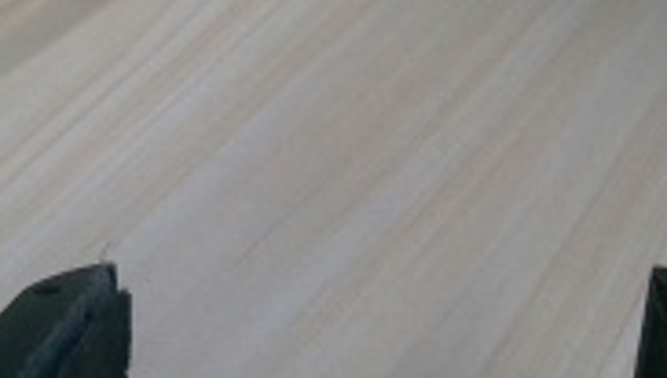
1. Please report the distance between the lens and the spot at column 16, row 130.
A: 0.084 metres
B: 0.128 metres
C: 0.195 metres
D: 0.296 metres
C
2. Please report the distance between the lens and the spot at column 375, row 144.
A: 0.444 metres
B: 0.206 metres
B
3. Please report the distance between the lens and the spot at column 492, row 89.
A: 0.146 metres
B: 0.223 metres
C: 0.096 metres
B
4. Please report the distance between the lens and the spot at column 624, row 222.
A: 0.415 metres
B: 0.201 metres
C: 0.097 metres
B
